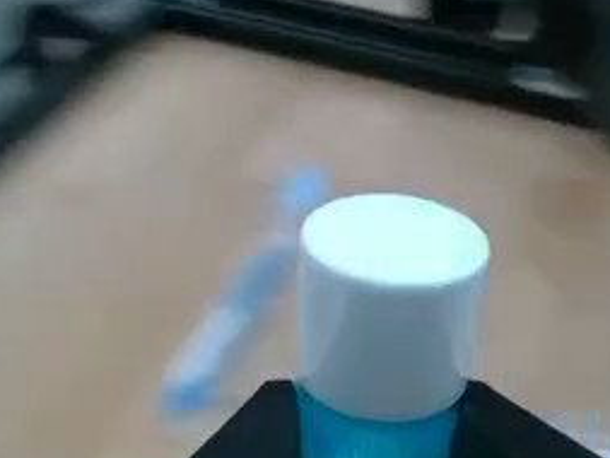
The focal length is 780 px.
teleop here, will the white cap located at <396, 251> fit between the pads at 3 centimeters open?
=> Yep.
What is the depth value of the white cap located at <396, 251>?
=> Roughly 8.4 centimeters.
